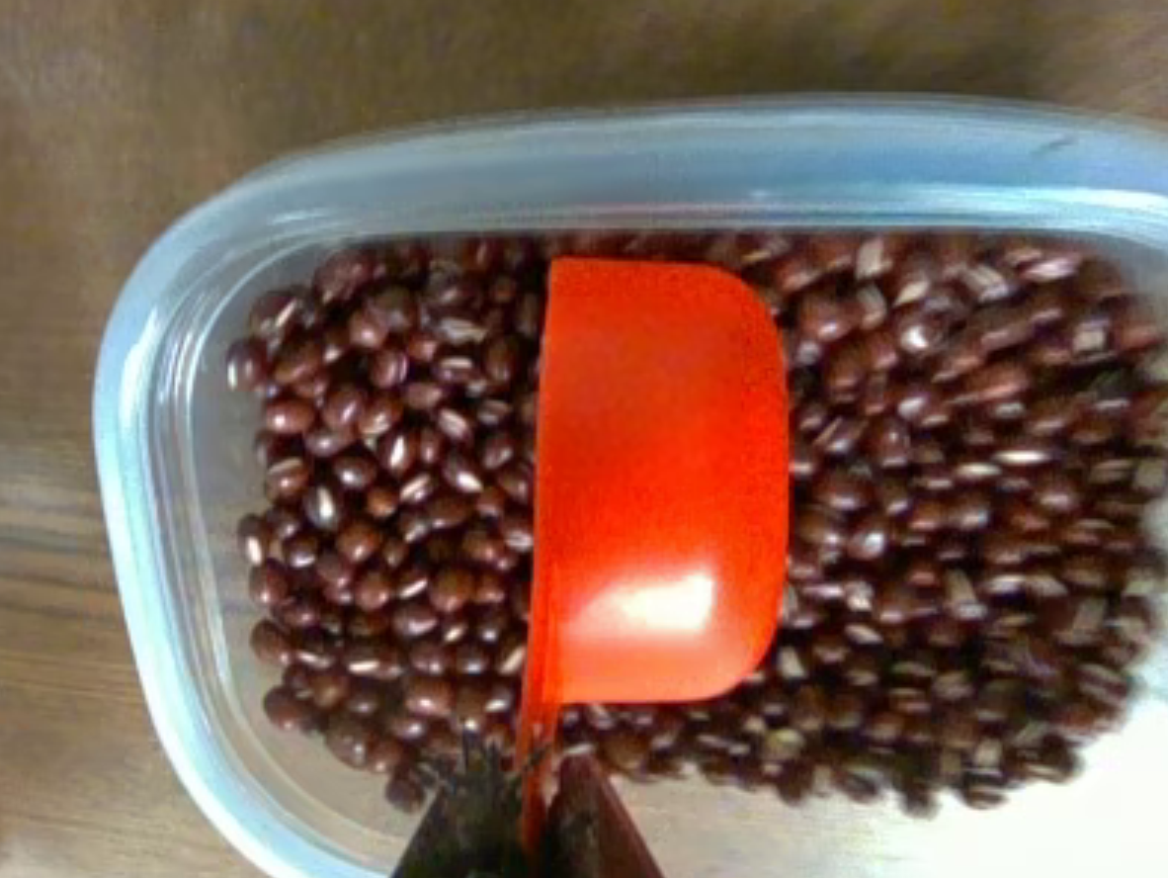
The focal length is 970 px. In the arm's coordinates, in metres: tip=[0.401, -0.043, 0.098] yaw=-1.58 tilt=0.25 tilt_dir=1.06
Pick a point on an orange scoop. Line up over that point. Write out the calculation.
Orange scoop: pixel (641, 321)
Where the gripper would land: (663, 464)
Gap right in the image ≈ 0.005 m, ignoring height (the point only appears left of the landing spot because of the viewpoint)
Gap up in the image ≈ 0.043 m
Image right, in the arm's axes = (cos(yaw), sin(yaw)) = (cos(-1.58), sin(-1.58)) = (-0.009, -1.000)
Image up, in the arm's axes = (-sin(yaw), cos(yaw)) = (1.000, -0.009)
Move = gap right · image right + gap up · image up = 0.005 · (-0.009, -1.000) + 0.043 · (1.000, -0.009) = (0.043, -0.005) m
Target = tip + move = (0.401, -0.043) + (0.043, -0.005) = (0.444, -0.048) m
Length of the move = √(0.043² + (-0.005)²) = 0.043 m
Lined up before the move (within 0.02 m)? 0.043 ≥ 0.02, so no
